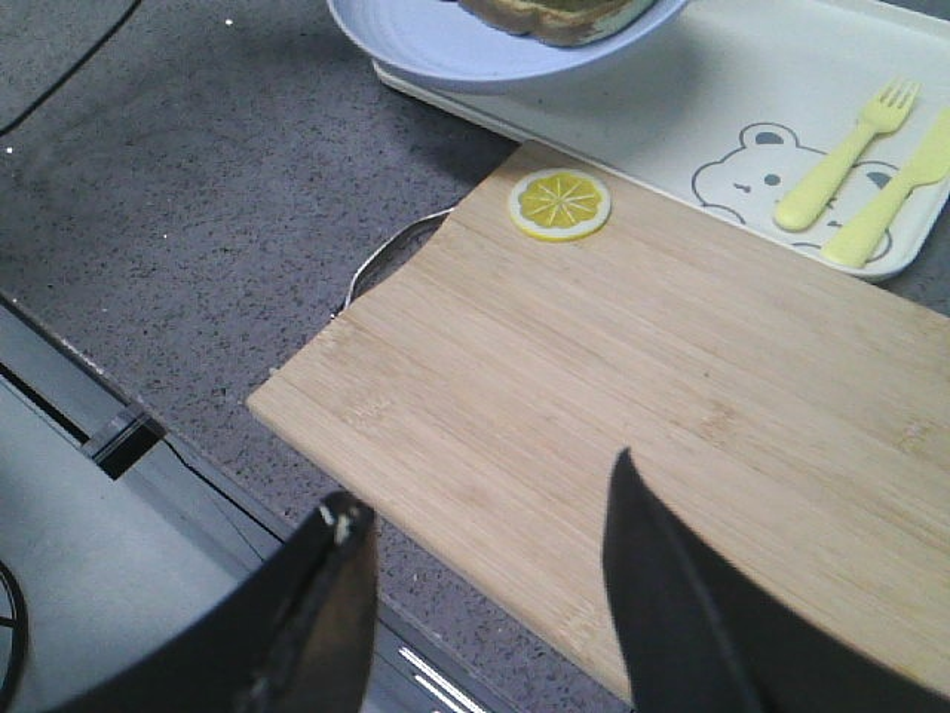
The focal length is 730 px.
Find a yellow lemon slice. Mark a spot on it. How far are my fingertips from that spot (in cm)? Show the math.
Where the fingertips would meet: at (489, 540), depth: about 11.7 cm
Yellow lemon slice: at (555, 204), depth: about 41.7 cm
Forward = object depth - fingertip depth = 41.7 - 11.7 = 30.0 cm
Right of the fingertips: about 4.6 cm
Down from the fingertips: about -10.9 cm
Distance = sqrt(forward^2 + right^2 + down^2) = sqrt(30.0^2 + 4.6^2 + (-10.9)^2) = 32.2 cm
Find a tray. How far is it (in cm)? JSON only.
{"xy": [717, 112], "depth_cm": 48.4}
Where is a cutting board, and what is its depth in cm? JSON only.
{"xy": [774, 389], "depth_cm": 34.0}
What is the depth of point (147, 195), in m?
0.472
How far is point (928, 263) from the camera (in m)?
0.402
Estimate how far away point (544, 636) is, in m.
0.286
